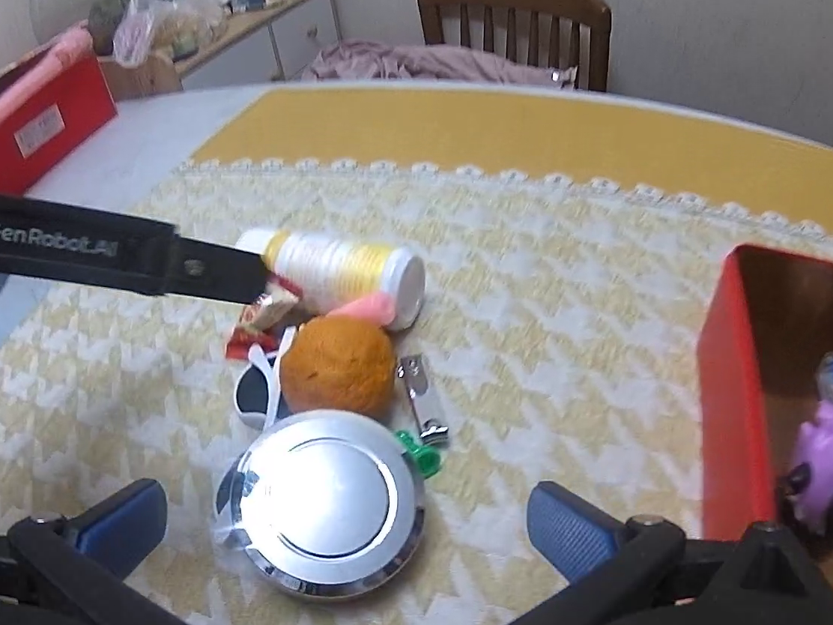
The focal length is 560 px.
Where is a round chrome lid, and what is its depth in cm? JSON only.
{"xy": [321, 501], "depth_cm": 20.6}
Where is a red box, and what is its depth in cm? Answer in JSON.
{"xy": [779, 312], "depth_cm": 23.9}
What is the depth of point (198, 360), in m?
0.33
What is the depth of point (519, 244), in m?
0.35
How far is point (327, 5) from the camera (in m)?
1.08
